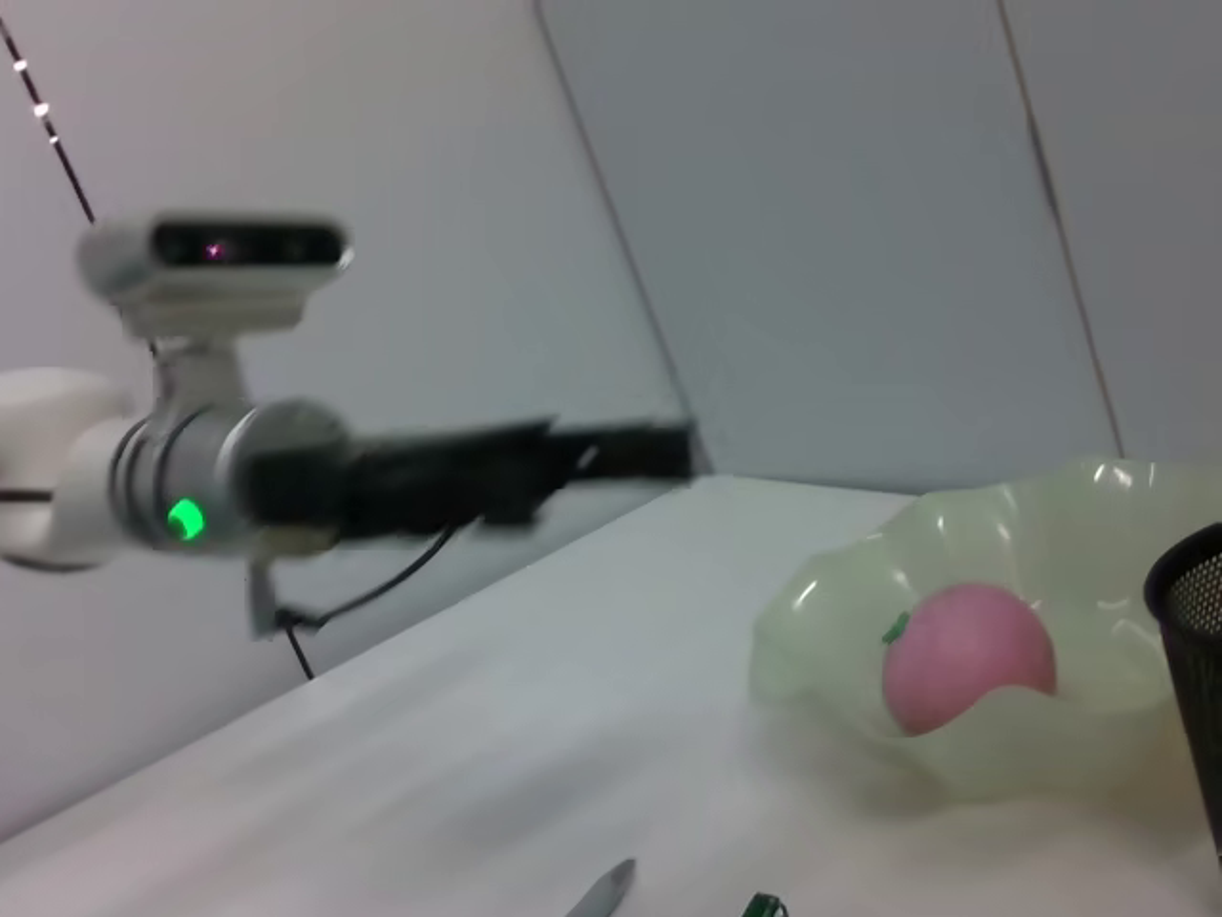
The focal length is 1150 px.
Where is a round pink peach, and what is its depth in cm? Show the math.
Position in the image: (967, 654)
Edge pixels: (882, 677), (1043, 627)
Size in pixels = sqrt((1043 - 882)**2 + (677 - 627)**2) = 169 px
Physical size ~ 6.3 cm
Distance = focal length * physical size / size in pixels = 1150 * 6.3 / 169 = 42.9 cm
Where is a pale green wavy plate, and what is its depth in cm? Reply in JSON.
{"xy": [839, 631], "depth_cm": 53.3}
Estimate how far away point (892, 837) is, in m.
0.425
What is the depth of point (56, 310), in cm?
77.3
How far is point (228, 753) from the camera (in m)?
0.755
